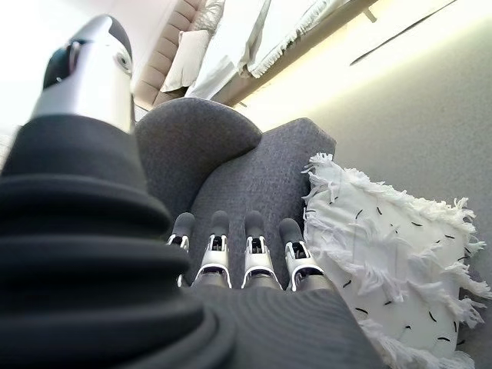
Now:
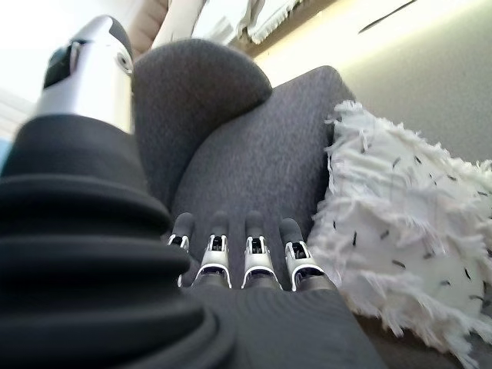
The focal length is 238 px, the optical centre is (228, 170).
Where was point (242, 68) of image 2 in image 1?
[232, 121]
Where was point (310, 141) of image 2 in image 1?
[287, 191]
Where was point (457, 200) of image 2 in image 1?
[415, 248]
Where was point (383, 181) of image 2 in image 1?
[348, 232]
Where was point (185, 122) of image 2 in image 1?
[190, 164]
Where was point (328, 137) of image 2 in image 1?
[306, 184]
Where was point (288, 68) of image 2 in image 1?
[288, 97]
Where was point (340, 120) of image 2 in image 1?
[313, 171]
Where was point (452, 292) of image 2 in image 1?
[416, 335]
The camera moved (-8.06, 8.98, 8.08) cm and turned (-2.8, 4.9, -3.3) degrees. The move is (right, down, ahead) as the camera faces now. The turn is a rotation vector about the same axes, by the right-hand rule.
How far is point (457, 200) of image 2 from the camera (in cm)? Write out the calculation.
Same point in image 1: (415, 248)
Lens distortion: too large to triangulate
Depth: about 41.2 cm
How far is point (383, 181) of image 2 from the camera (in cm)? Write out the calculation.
Same point in image 1: (348, 232)
Lens distortion: small
Without the rotation = (348, 232) rotated by (2.8, -4.9, 3.3) degrees = (319, 224)
Disparity in x = 319 - 383 = -64 px
Pixels from centre = 319 - 228 = 91 px
Depth = (focal length * move right - pixels from centre * move ahead) / disparity = (238 * (-8.06) - 91 * 8.08) / (-64) = (-1918.28 - 735.28) / (-64) = -2653.56 / (-64) = 41.5 cm
